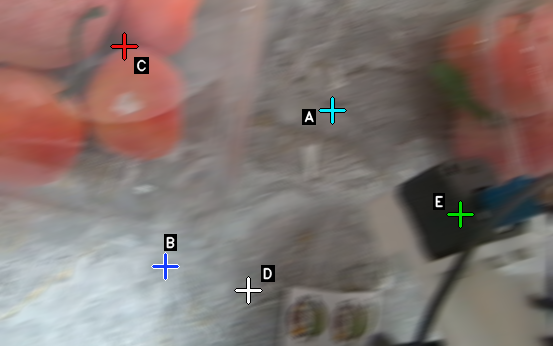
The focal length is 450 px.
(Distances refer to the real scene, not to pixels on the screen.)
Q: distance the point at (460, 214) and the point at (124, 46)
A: Best guess: 14.4 cm.
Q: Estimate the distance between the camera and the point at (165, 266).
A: The point at (165, 266) sits about 22.2 cm away.
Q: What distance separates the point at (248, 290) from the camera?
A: 25.3 cm.
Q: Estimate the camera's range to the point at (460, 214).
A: About 20.2 cm from the camera.
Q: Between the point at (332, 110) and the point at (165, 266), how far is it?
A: My estimate is 13.2 cm.
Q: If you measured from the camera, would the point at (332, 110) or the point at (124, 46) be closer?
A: The point at (124, 46).
